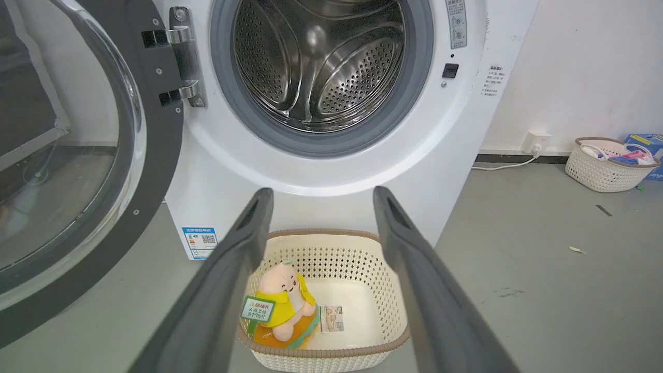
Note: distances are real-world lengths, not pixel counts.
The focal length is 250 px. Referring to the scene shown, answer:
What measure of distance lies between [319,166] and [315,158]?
0.057 feet

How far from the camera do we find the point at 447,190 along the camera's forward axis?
1.705 feet

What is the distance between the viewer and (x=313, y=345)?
19.22 inches

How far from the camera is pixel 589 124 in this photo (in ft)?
3.45

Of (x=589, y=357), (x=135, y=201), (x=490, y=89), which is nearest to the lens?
(x=135, y=201)

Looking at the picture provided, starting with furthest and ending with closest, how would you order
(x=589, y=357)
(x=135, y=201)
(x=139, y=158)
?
1. (x=589, y=357)
2. (x=135, y=201)
3. (x=139, y=158)

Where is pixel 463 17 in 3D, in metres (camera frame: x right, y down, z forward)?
(0.199, -0.240, 0.359)

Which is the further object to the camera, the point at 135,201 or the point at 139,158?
the point at 135,201

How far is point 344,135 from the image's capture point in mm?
478

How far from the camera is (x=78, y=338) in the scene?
0.48 meters

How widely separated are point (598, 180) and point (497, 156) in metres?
0.41

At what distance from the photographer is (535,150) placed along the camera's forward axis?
1.07 metres

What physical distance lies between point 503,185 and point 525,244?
320mm

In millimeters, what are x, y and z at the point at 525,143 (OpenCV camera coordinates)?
(873, -167, 1084)

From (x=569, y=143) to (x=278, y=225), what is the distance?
1.36 meters

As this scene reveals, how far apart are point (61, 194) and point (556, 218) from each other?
4.067ft

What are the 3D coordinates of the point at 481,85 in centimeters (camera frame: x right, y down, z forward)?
(24.9, -15.4, 39.9)

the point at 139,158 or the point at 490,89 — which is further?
the point at 490,89

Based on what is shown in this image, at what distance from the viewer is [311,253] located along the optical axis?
0.57 meters

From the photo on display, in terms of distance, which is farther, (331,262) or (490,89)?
(331,262)

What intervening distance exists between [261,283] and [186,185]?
0.763ft

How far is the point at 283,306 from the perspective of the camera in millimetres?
430

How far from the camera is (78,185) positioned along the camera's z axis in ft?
0.93
